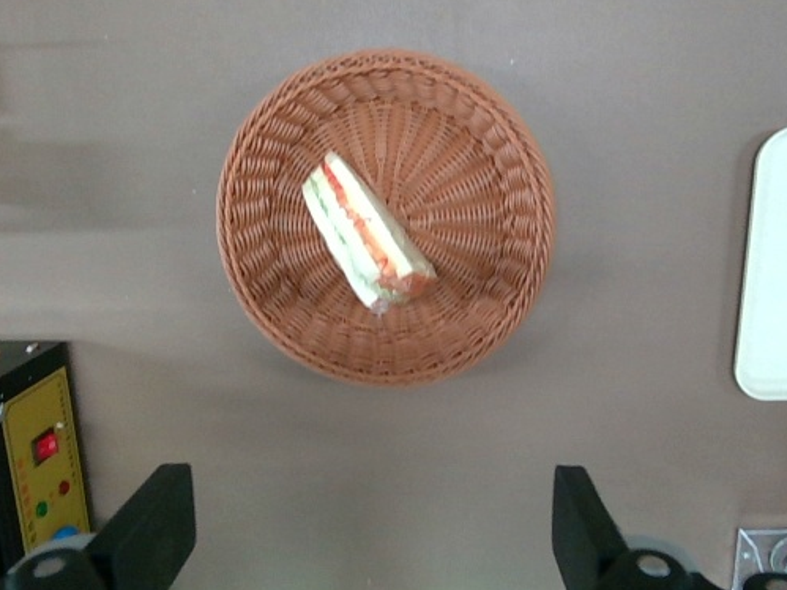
Suppose a gap were cut just big enough for the sandwich to drop through. Could the basket at <453, 160> be dropped through it?
Answer:
no
If the camera can't move and both are equally far away, which of the basket at <453, 160> or the sandwich would need a more wide-angle setting to fill the picture?
Answer:
the basket
